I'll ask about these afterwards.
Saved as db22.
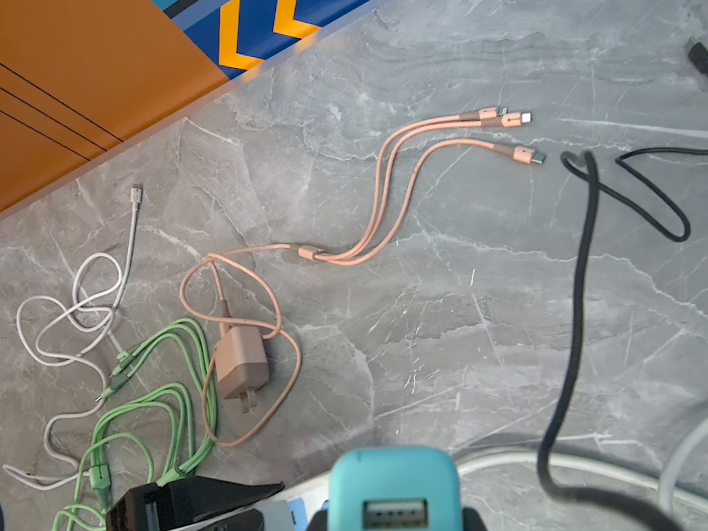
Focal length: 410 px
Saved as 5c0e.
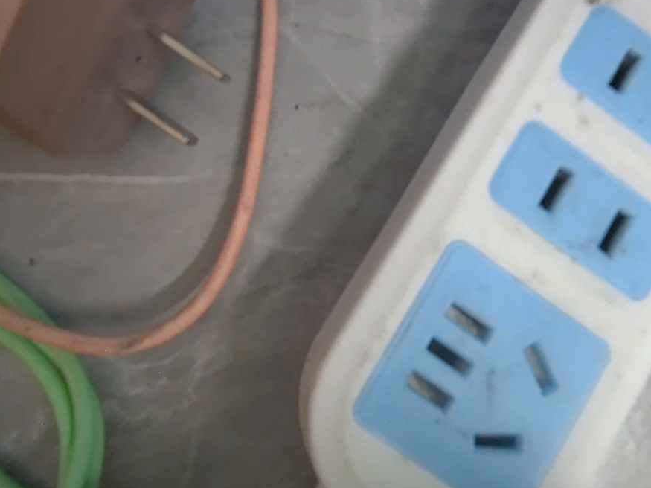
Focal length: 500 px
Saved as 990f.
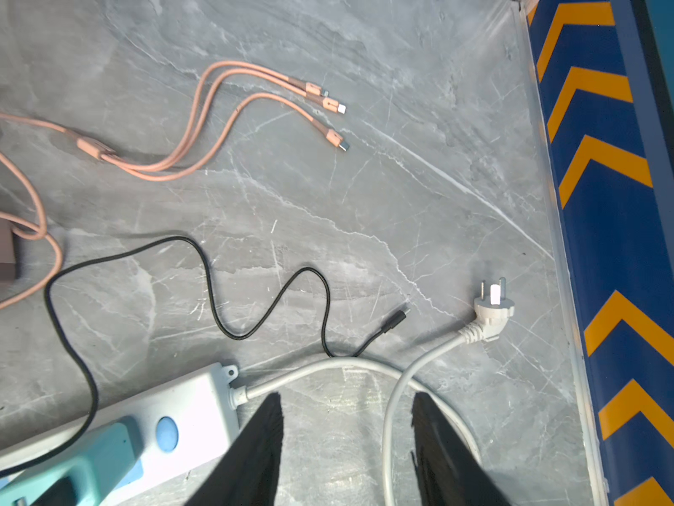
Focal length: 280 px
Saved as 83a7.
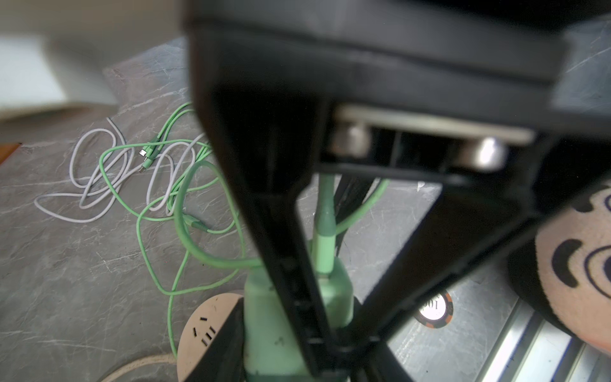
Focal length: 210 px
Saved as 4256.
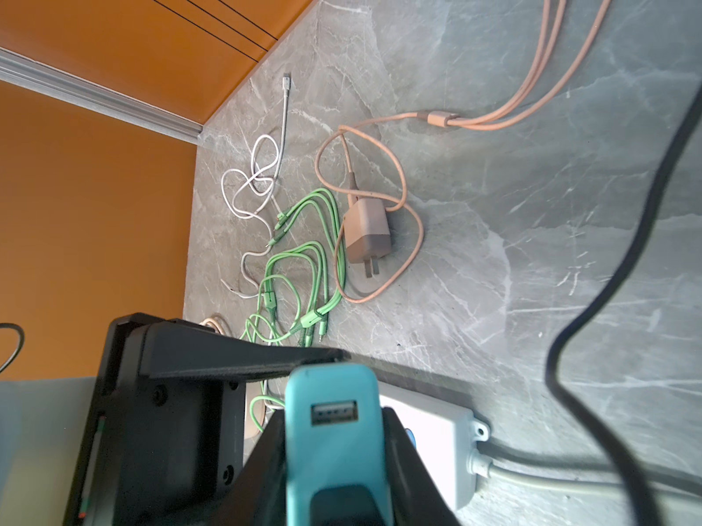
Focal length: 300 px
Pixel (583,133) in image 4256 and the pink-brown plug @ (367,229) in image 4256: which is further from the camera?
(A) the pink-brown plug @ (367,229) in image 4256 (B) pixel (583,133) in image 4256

A

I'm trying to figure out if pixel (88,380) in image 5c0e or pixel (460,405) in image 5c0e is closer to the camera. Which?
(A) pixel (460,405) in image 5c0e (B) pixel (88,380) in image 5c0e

A

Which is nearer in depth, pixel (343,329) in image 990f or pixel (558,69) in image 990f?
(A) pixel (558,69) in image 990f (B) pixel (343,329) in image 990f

B

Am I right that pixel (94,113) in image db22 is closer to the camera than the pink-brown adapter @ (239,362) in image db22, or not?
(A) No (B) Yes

A

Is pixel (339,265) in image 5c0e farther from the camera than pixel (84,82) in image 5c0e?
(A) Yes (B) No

A

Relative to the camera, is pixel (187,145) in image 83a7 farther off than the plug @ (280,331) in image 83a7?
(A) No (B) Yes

B

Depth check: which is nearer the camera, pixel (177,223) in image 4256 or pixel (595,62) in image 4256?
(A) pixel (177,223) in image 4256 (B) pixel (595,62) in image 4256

B

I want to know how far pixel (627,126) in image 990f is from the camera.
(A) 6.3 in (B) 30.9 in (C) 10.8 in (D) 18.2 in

C

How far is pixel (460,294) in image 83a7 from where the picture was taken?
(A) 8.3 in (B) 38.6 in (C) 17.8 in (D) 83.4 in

A

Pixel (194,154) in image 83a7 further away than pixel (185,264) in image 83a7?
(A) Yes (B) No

A

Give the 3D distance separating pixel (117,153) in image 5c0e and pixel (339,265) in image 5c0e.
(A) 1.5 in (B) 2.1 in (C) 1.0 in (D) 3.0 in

B

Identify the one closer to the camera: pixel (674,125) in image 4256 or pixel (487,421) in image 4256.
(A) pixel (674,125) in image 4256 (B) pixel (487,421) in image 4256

A

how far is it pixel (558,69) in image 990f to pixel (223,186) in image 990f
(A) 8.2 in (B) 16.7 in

B

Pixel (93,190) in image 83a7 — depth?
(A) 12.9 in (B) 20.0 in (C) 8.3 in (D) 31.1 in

A

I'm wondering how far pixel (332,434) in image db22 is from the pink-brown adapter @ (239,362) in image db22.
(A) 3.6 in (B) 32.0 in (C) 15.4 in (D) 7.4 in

A

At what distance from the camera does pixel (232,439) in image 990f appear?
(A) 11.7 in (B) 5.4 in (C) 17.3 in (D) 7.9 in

D

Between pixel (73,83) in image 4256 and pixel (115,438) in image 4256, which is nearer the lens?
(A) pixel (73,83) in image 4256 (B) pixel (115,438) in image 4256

B

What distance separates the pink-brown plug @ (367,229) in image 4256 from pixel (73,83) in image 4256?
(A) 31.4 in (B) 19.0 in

A

